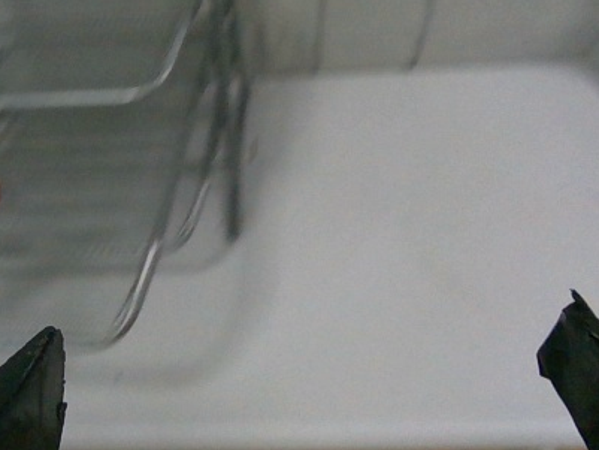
I'm wondering how far the rack at pixel <224, 56> is from point <305, 375>. No need to be exact. Write numbers in words. ten inches
I'm wondering how far point <429, 47> is from point <256, 132>. No need to be exact. Write numbers in words. nine inches
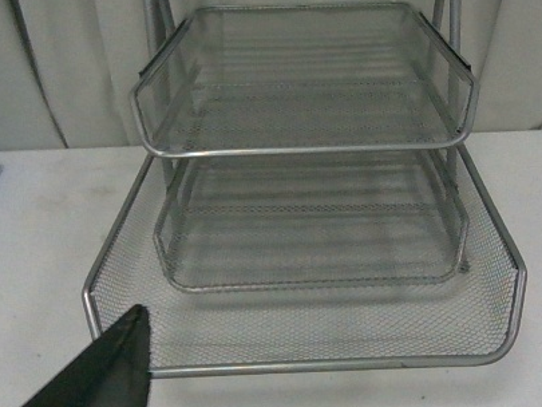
I'm wondering how far point <143, 367> is from point <439, 354>. No need to be exact. Write numbers in words. nine inches
I'm wondering how far point <348, 192> is from point <155, 241>. No need to be exact. Write numbers in words. eleven inches
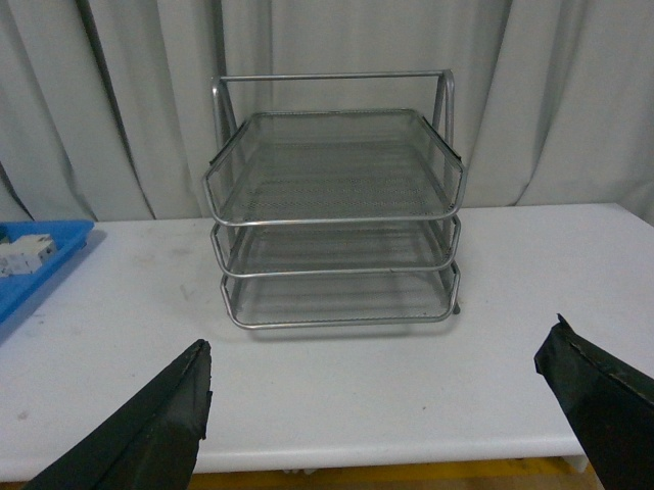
I'm wondering how far point <483, 165> is from point <241, 393>. No need to be exact. Write numbers in words. twenty-one inches
I'm wondering how far point <153, 414> is from point <226, 37>. No need to be exact. Write numbers in words. twenty-four inches
